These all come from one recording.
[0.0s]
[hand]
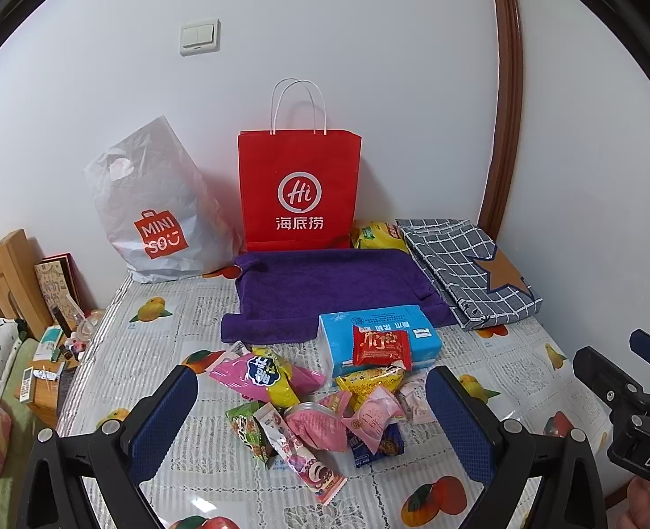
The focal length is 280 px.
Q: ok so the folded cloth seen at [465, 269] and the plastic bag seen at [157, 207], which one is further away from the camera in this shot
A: The folded cloth
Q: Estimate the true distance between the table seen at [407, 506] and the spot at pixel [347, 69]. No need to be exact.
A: 76 cm
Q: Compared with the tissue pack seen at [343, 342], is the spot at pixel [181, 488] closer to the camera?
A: Yes
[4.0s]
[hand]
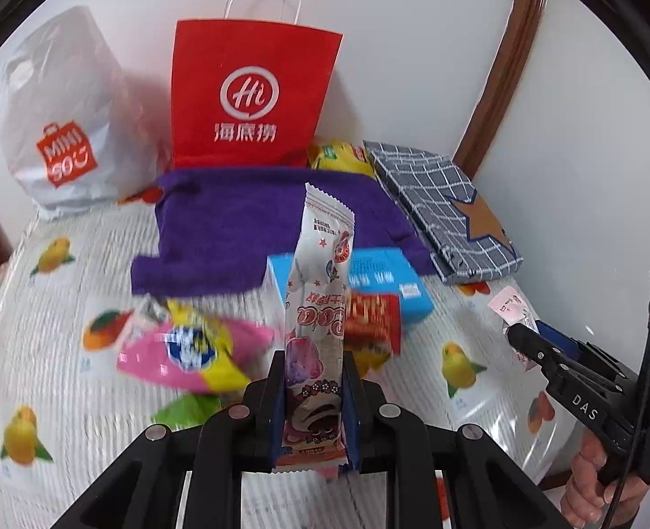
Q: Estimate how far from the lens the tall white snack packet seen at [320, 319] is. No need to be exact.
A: 10 cm
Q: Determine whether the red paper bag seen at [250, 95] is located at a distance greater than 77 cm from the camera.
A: No
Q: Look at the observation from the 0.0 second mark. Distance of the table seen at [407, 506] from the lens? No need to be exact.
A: 19 cm
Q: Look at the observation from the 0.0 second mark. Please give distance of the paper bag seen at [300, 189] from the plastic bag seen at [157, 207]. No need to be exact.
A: 27 cm
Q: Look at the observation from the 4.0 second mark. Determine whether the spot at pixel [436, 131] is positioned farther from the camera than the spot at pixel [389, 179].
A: Yes
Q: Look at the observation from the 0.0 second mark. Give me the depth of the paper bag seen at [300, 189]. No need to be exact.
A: 51 cm
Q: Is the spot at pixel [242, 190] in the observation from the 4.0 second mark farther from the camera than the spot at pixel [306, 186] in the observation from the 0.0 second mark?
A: No
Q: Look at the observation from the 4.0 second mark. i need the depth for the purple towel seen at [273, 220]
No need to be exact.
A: 37 cm
